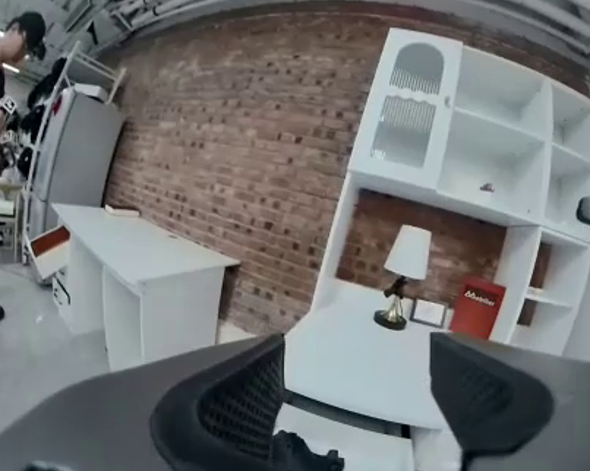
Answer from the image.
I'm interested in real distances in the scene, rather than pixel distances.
point-to-point distance the point at (467, 208)–the point at (356, 266): 559 mm
point-to-point distance the point at (362, 110)–the point at (363, 31): 579 mm
point-to-point distance the point at (504, 66)–the point at (208, 239): 1725 mm
camera-nearest of the point at (356, 266) and the point at (208, 239): The point at (356, 266)
the point at (363, 31) depth: 980 mm
the point at (347, 19) z distance from camera: 1020 mm
distance from camera to the point at (362, 110): 991 mm
